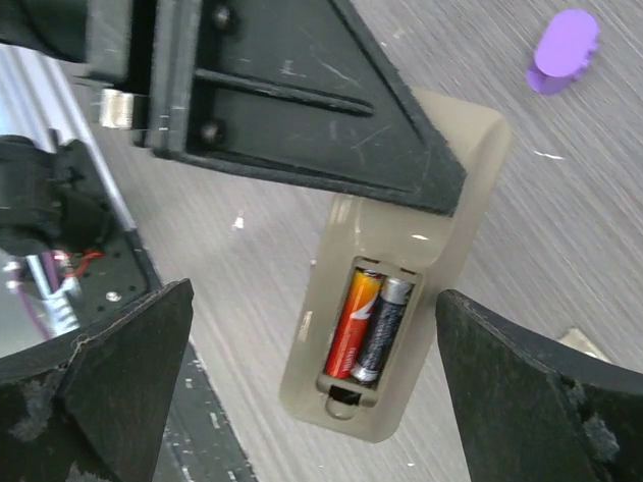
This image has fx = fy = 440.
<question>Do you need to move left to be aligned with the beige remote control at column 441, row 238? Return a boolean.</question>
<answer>false</answer>
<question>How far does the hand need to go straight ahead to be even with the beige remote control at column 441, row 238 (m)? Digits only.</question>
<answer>0.008</answer>
